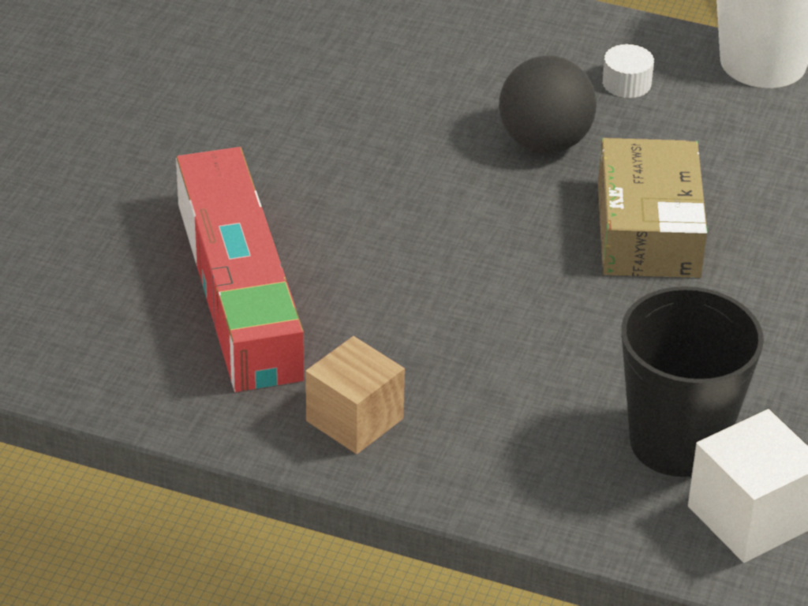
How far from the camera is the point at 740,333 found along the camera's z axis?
4.781 ft

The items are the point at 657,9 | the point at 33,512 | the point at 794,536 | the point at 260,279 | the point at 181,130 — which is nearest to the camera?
the point at 794,536

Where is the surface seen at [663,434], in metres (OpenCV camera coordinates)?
(0.152, 0.077, 1.445)

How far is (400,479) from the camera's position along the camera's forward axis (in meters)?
1.47

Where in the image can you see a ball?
(548,104)

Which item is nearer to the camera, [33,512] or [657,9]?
[33,512]

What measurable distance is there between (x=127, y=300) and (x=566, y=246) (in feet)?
0.95

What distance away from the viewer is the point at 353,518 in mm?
1452

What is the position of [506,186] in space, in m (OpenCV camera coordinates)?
(0.070, -0.079, 1.673)

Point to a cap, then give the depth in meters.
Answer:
(627,71), 1.737 meters

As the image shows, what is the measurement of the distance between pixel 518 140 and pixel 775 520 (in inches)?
14.98

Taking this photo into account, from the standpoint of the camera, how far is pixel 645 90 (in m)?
1.75

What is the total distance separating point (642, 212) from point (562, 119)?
0.339ft

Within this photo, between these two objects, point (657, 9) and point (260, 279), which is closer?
point (260, 279)

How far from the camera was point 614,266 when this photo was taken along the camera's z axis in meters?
1.60

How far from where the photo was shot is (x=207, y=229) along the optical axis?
1567 millimetres

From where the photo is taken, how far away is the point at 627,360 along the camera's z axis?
4.692ft

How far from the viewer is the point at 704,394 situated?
1411 millimetres

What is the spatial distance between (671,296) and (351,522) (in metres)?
0.23
